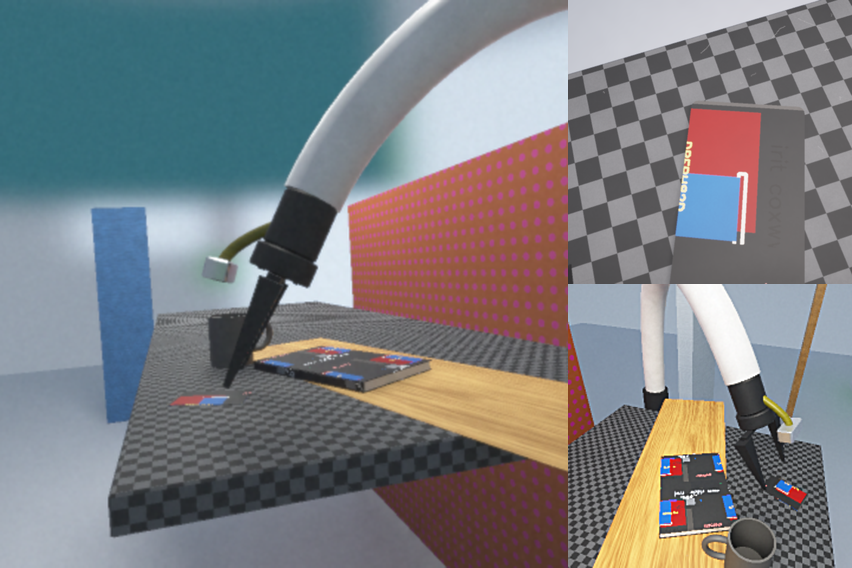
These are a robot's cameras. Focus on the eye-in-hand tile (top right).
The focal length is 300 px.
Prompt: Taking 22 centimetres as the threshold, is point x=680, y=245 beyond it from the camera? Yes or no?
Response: no

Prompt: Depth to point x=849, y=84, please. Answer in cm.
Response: In camera coordinates, point x=849, y=84 has a depth of 14.2 centimetres.

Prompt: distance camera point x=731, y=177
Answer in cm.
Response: Measured from the camera, point x=731, y=177 is 13.2 centimetres away.

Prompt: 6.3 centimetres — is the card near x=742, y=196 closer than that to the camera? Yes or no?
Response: no

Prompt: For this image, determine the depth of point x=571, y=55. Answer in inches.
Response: The camera is separated from point x=571, y=55 by 42.0 inches.

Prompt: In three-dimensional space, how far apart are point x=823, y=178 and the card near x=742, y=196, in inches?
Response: The Euclidean distance from point x=823, y=178 to the card near x=742, y=196 measures 1.5 inches.

